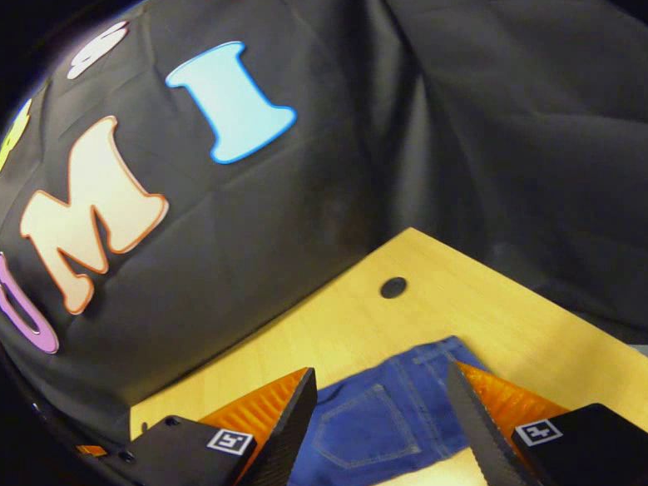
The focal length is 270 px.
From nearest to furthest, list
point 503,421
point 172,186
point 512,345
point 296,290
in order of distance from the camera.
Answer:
point 503,421 < point 512,345 < point 172,186 < point 296,290

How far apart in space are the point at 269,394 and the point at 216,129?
416 mm

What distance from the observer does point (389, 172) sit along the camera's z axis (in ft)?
1.916

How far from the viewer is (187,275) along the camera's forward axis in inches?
16.35

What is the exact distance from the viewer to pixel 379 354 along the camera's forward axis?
0.354 meters

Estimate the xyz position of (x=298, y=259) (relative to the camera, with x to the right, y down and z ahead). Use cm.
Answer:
(-5.0, 3.5, 51.2)

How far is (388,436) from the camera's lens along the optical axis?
220 mm

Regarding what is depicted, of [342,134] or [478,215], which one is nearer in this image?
[342,134]

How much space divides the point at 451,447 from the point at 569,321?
0.769ft

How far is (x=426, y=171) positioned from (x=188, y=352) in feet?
2.409

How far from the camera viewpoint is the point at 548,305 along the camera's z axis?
0.836ft

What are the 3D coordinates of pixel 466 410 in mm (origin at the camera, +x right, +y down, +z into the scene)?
(57, 82, 80)

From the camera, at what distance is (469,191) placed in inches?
25.50

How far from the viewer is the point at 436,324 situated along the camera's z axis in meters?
0.344

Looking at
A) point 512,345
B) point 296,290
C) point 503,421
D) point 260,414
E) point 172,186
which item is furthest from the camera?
point 296,290

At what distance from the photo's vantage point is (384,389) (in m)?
0.269

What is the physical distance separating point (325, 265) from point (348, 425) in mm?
356

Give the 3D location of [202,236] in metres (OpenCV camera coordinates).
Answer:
(-0.202, -0.014, 0.407)

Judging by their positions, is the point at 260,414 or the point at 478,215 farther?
the point at 478,215

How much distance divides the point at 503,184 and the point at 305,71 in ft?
1.900

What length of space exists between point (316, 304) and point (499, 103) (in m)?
0.676

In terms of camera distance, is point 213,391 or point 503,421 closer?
point 503,421

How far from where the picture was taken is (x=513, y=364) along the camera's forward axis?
226 millimetres
